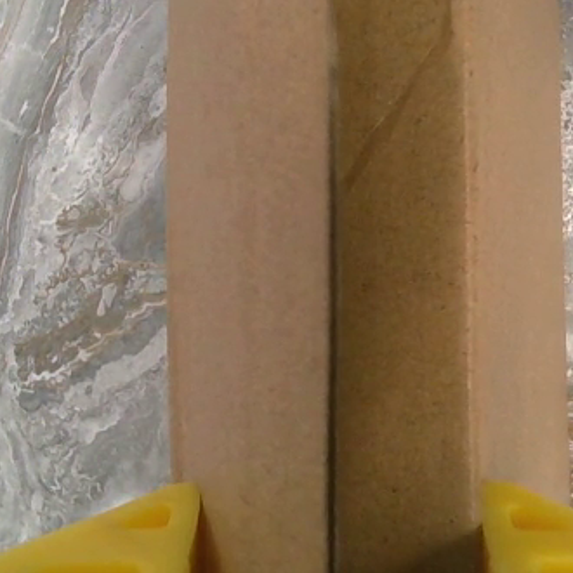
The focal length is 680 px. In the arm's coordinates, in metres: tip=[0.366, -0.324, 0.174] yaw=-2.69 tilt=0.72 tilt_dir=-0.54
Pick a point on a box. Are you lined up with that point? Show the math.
Box: pixel (363, 200)
Where the gripper would land, going straight down: (337, 528)
Error right in the picture ≈ 0.011 m
Error up in the picture ≈ 0.041 m
Picture right, in the arm's axes = (cos(yaw), sin(yaw)) = (cos(-2.69), sin(-2.69)) = (-0.900, -0.436)
Picture up, in the arm's axes = (-sin(yaw), cos(yaw)) = (0.436, -0.900)
Move = error right × picture right + error up × picture up = 0.011 × (-0.900, -0.436) + 0.041 × (0.436, -0.900) = (0.008, -0.042) m
New position = tip + move = (0.366, -0.324) + (0.008, -0.042) = (0.374, -0.366) m
Distance to move = √(0.008² + (-0.042)²) = 0.043 m
Lined up (within 0.02 m)? 0.043 ≥ 0.02, so no
